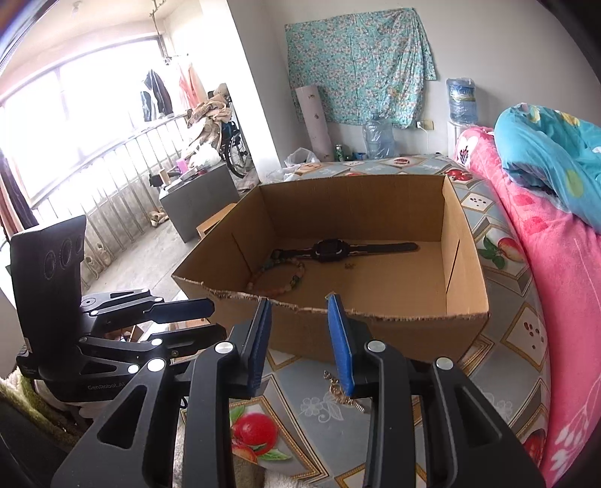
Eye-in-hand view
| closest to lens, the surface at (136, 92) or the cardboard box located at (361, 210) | cardboard box located at (361, 210) |
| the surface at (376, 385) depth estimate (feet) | 0.2 |
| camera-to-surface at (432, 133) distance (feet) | 5.4 |
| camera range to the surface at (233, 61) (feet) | 4.5 |
